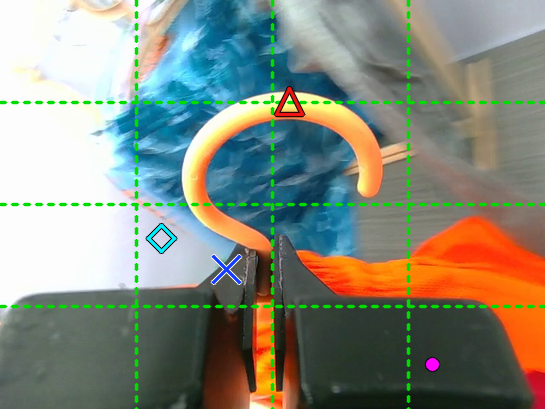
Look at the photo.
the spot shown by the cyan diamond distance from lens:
80.2 cm
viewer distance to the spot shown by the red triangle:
8.3 cm
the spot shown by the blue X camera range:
10.1 cm
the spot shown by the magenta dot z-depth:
3.0 cm
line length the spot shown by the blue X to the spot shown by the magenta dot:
7.7 cm
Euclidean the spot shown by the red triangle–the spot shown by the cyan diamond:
77.7 cm
